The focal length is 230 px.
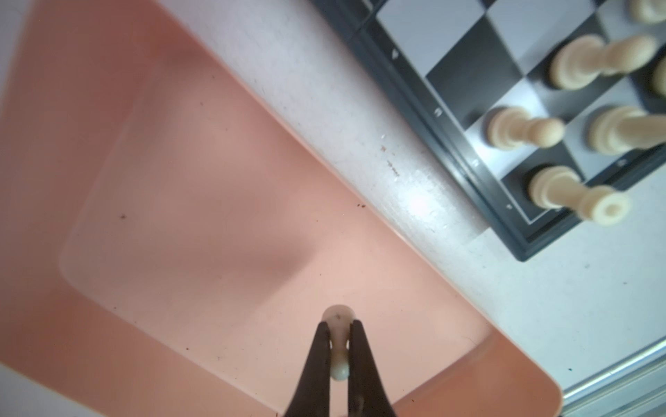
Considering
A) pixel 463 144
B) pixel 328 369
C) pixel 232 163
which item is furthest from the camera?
pixel 232 163

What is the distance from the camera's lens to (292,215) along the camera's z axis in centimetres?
13.0

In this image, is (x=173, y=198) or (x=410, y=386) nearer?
(x=173, y=198)

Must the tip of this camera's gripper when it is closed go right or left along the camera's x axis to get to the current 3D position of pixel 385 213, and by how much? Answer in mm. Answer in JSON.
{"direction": "right", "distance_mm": 29}

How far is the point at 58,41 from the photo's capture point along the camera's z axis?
0.08 meters

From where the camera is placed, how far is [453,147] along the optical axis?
98 mm

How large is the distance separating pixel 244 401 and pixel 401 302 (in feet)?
0.47

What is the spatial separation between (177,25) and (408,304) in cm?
18.3

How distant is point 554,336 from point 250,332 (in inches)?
8.22

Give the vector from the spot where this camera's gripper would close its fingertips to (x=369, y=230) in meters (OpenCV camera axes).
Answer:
(0.021, -0.038, 0.039)

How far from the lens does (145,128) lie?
0.381 ft

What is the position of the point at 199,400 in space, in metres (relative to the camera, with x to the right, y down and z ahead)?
(-0.094, 0.127, 0.163)

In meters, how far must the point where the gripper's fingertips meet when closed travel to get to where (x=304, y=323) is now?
0.07

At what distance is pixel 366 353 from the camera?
0.08m

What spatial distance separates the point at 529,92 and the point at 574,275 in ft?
0.39

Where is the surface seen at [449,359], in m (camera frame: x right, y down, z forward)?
(0.082, 0.101, 0.166)

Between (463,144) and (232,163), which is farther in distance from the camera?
(232,163)

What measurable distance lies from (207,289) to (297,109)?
0.12m

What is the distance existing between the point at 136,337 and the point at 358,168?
0.606 feet

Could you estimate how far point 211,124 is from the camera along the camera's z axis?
0.378 ft

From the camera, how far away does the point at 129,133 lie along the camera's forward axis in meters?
0.12

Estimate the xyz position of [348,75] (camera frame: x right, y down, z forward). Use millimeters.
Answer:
(7, -57, 109)

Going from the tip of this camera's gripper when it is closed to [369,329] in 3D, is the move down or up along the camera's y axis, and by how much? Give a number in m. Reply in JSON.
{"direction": "down", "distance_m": 0.026}

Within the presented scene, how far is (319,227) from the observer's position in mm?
132

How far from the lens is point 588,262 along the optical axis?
14.0 cm

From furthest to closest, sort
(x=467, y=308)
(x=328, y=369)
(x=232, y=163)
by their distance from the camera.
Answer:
(x=467, y=308) > (x=232, y=163) > (x=328, y=369)
